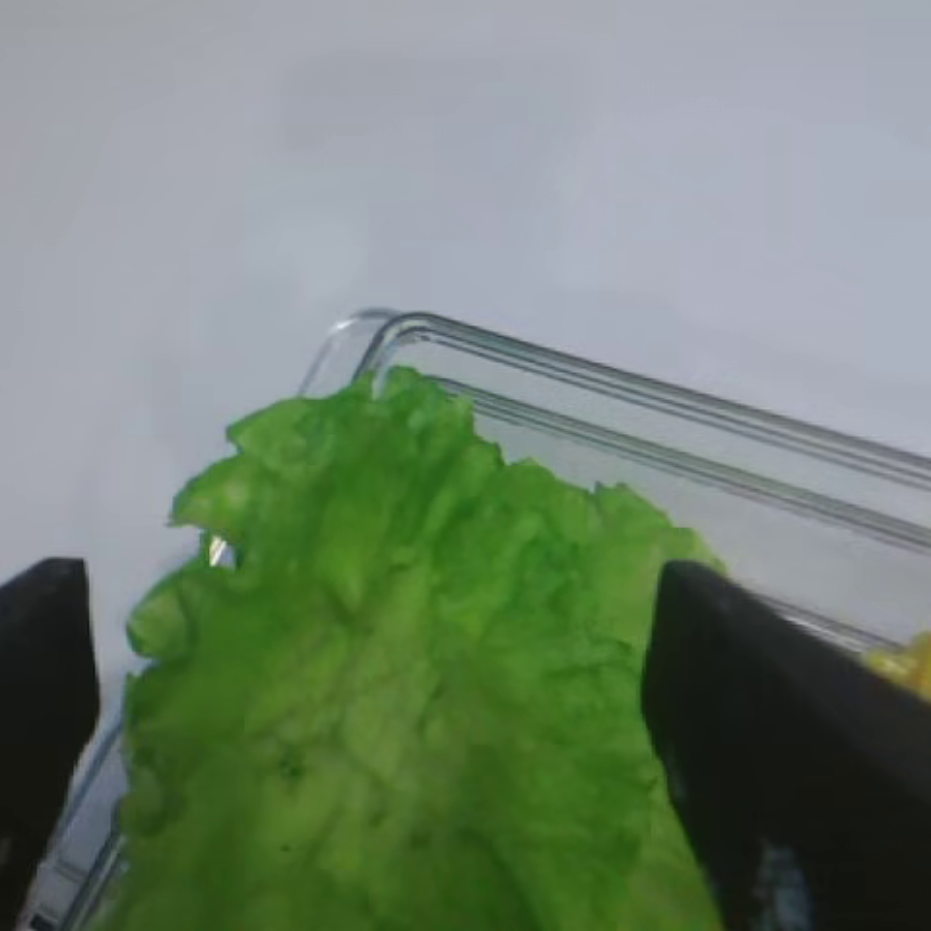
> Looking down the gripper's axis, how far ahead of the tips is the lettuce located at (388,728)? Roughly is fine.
The approach depth from the fingertips to the lettuce located at (388,728) is about 0.03m.
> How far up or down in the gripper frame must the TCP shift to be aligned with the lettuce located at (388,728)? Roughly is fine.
The up/down offset of the lettuce located at (388,728) from the tool axis, in the gripper's own frame, is 0.04m down.
